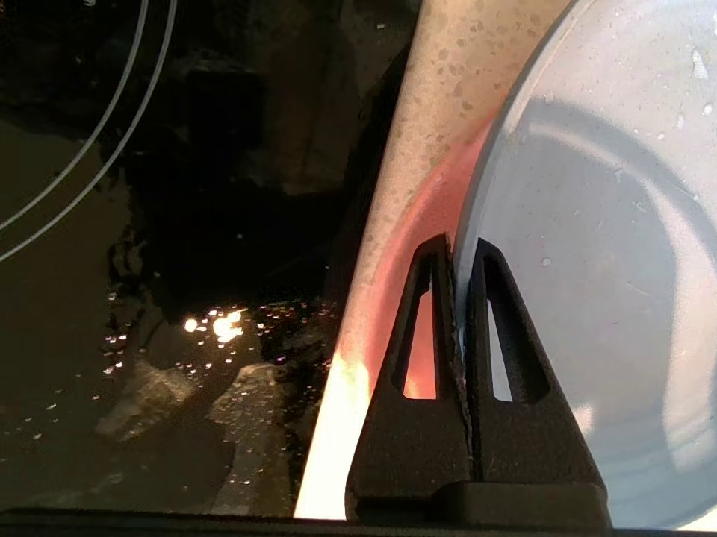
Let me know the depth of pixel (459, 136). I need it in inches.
5.6 in
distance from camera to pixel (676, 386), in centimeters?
17.3 cm
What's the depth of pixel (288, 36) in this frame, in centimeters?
13.7 cm
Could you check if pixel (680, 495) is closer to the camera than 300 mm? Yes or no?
Yes
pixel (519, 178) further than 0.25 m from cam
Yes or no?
No
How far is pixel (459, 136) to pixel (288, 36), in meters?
0.055 m
